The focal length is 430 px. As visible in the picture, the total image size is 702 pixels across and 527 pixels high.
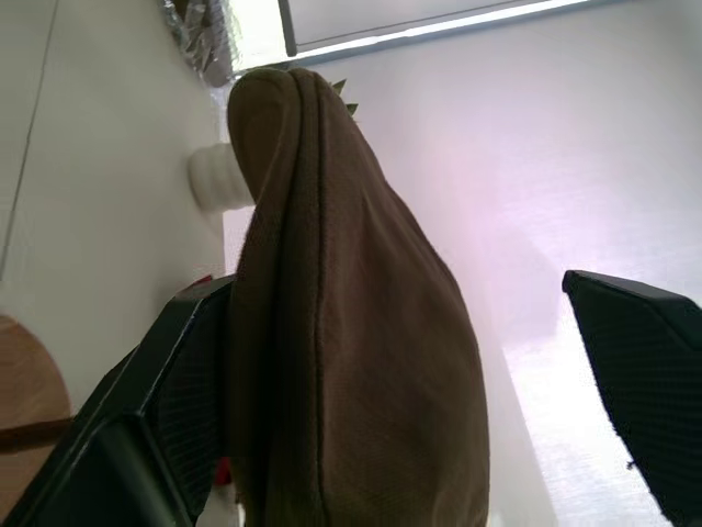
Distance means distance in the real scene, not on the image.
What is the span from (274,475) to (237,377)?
0.018 meters

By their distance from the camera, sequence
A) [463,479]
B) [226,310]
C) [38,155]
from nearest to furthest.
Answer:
[226,310]
[463,479]
[38,155]

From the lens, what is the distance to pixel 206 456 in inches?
2.79

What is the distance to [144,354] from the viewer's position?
0.212 feet

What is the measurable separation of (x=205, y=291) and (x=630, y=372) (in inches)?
3.18

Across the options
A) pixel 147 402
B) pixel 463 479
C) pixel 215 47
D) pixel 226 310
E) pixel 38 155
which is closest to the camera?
pixel 147 402

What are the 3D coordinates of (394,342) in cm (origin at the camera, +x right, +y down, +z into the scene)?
(1.1, 1.9, 10.2)

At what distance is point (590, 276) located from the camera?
0.314 ft

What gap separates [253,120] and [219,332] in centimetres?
5.7

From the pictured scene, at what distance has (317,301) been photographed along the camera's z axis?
7.5 cm

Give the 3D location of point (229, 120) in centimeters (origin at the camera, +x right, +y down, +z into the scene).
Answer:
(-3.2, -3.9, 11.8)

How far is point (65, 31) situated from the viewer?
14.91 inches

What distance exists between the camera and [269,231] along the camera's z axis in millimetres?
78

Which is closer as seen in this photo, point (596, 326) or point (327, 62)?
point (596, 326)

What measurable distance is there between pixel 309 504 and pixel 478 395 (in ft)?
0.246

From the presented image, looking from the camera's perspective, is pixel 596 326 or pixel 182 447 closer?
pixel 182 447

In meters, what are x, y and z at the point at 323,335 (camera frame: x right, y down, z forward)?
(-0.004, 0.012, 0.075)

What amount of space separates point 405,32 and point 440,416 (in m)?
1.031

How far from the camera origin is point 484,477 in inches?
5.27

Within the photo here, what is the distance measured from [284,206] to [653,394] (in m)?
0.073

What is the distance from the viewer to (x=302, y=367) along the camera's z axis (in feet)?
0.241

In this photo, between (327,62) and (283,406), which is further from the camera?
(327,62)

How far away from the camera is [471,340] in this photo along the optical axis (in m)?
0.136
